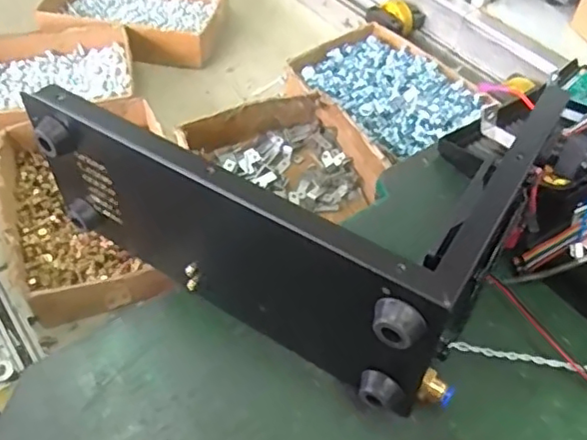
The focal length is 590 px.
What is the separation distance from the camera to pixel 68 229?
0.531 metres

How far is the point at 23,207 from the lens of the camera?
54.0cm

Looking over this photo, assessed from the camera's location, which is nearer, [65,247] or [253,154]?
[65,247]

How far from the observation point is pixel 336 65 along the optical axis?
2.195 ft

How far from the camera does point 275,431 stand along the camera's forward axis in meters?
0.355

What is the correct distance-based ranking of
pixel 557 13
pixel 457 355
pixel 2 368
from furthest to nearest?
pixel 557 13
pixel 2 368
pixel 457 355

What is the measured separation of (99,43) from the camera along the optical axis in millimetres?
720

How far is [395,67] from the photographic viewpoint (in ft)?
2.174

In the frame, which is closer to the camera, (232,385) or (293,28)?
(232,385)

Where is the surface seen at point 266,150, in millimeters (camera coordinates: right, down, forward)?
(-28, -72, 611)

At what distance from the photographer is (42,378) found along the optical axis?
0.376m

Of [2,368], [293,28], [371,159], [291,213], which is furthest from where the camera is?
[293,28]

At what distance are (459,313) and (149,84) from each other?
1.603ft

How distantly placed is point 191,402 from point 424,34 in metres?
0.542

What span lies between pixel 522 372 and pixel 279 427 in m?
0.161

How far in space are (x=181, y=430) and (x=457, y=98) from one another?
441mm

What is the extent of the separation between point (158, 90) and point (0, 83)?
176mm

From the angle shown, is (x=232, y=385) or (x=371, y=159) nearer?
(x=232, y=385)

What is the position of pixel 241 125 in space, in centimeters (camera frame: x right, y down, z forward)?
(-5.4, -9.7, 61.2)

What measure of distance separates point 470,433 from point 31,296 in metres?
0.330

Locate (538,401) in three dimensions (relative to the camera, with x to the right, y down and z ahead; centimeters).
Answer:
(15.3, 11.3, 37.0)

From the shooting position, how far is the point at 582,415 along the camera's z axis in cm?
36.3

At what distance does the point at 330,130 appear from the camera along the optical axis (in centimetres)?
61.2
